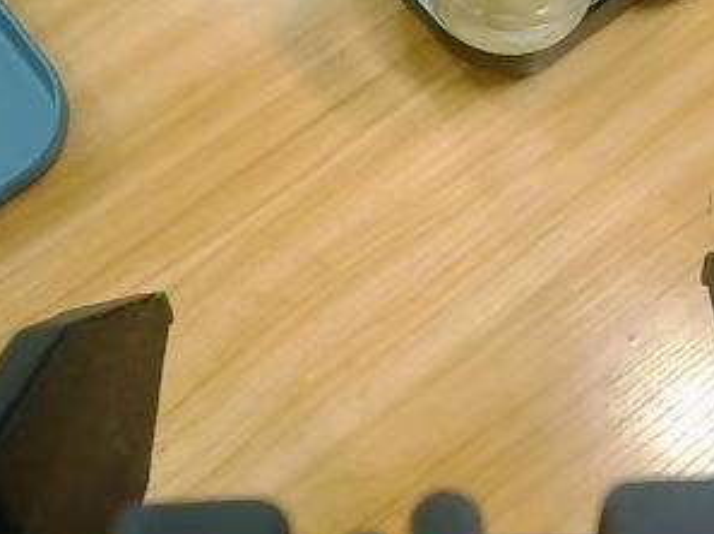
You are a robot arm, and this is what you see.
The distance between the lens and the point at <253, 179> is 29.2 centimetres.
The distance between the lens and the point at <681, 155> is 28.2 centimetres.
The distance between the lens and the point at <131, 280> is 28.2 centimetres.
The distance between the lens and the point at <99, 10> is 32.3 centimetres.
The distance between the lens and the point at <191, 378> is 26.8 centimetres.
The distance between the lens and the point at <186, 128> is 30.2 centimetres.
